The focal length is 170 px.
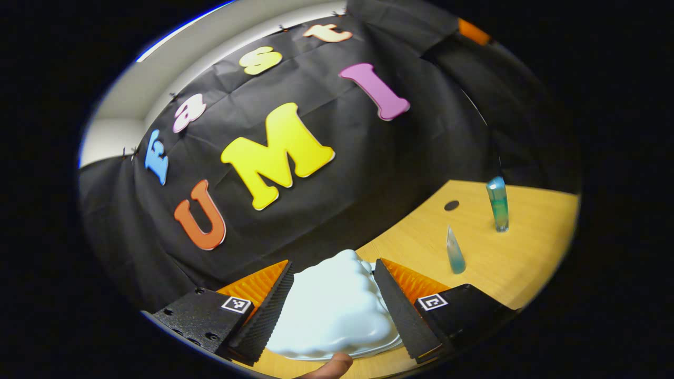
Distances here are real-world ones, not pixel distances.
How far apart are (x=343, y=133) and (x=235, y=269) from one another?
28.52 inches

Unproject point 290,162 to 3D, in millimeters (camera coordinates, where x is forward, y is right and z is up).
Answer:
(508, -144, 103)

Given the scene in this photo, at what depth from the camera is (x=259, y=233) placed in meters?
0.525

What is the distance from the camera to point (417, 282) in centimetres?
8.5

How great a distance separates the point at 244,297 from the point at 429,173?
2.082ft

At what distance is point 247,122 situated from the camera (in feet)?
1.633

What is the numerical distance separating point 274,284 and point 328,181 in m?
0.445

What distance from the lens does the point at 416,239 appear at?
42.6 centimetres

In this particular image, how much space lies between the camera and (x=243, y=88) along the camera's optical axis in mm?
494

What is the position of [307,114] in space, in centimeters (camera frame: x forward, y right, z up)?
(50.2, -9.6, 29.4)

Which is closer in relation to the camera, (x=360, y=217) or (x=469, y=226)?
(x=469, y=226)

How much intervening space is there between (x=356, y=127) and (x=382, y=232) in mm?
418

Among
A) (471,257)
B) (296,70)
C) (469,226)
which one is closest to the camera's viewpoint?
(471,257)

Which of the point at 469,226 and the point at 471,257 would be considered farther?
the point at 469,226

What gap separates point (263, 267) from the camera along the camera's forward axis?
53.4 cm

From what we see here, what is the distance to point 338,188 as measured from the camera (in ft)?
1.724

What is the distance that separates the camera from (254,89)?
1.626 ft
